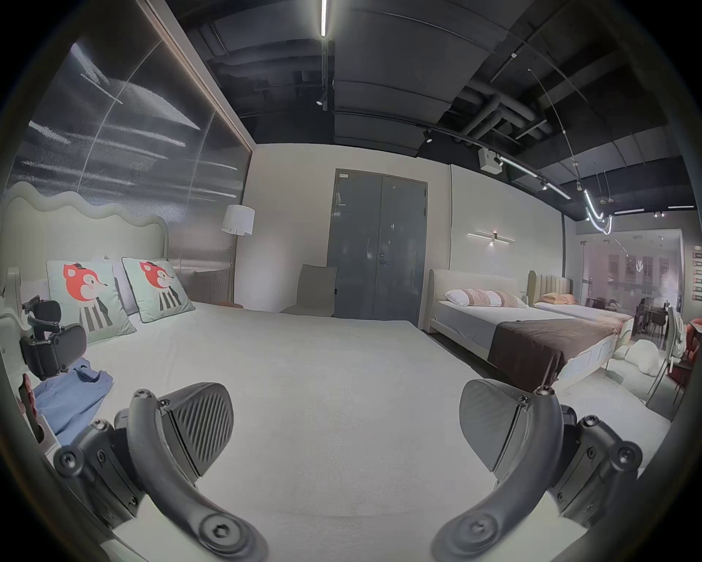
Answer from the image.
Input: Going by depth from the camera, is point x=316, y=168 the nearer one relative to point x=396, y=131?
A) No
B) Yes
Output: A) No
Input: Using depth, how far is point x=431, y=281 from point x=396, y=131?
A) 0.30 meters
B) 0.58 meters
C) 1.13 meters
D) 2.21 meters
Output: D) 2.21 meters
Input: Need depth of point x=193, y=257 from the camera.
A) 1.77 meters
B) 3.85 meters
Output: A) 1.77 meters
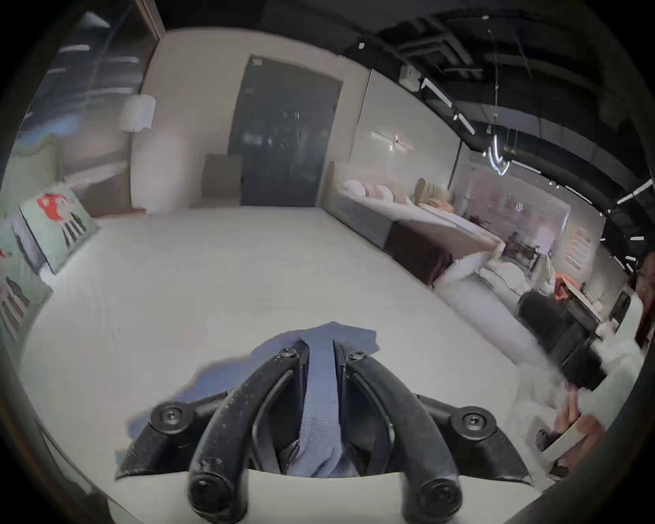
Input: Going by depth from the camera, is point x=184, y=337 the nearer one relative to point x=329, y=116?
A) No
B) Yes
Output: B) Yes
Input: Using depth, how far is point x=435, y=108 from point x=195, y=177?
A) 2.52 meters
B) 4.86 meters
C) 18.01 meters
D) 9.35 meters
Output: B) 4.86 meters
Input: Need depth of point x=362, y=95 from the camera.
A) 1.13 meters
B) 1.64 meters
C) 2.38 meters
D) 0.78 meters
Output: C) 2.38 meters
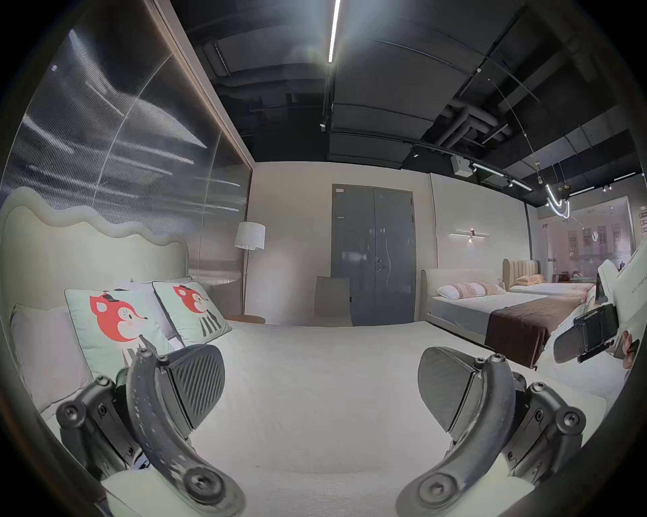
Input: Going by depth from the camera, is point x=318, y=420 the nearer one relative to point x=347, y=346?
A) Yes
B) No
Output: A) Yes
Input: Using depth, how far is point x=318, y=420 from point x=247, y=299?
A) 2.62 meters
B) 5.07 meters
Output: A) 2.62 meters
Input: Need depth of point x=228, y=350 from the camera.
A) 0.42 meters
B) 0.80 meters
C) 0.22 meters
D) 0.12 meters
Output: B) 0.80 meters
